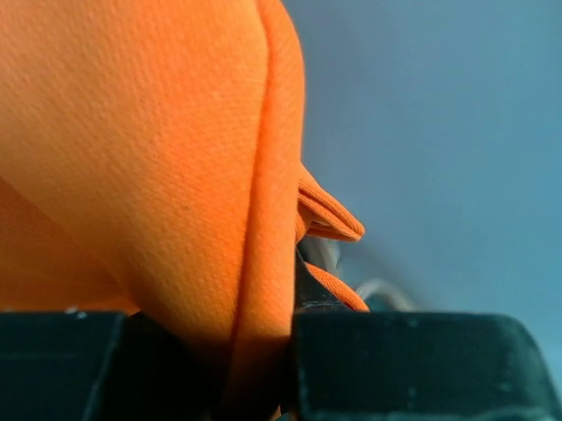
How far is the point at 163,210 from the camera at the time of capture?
0.064 metres

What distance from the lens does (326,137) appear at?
29.6cm

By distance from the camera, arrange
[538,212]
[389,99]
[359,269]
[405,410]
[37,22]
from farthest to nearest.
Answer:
1. [359,269]
2. [538,212]
3. [389,99]
4. [37,22]
5. [405,410]

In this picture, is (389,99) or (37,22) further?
(389,99)

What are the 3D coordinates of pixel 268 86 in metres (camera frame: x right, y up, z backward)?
(-0.002, 0.023, -0.071)

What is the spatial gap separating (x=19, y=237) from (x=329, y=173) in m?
0.261

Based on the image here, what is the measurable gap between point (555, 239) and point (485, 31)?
213 mm

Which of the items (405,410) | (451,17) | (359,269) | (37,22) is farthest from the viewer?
(359,269)

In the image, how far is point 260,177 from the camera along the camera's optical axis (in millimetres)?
69

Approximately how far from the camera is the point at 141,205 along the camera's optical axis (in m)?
0.063

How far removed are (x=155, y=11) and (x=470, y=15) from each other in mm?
196

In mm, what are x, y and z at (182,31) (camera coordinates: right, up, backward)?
(-16, 30, -63)

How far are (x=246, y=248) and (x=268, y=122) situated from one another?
23 millimetres

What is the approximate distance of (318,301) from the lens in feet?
0.287

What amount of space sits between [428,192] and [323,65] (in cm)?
14.3

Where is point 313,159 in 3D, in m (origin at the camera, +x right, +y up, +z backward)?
(0.027, 0.043, -0.319)

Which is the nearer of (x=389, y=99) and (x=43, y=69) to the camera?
(x=43, y=69)

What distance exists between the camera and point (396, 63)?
0.232 metres

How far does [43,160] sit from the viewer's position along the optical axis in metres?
0.064

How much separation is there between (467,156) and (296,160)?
0.804 feet

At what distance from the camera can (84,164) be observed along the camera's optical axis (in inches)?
2.47

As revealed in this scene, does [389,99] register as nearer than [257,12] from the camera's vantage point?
No

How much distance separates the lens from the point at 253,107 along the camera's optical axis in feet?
0.225
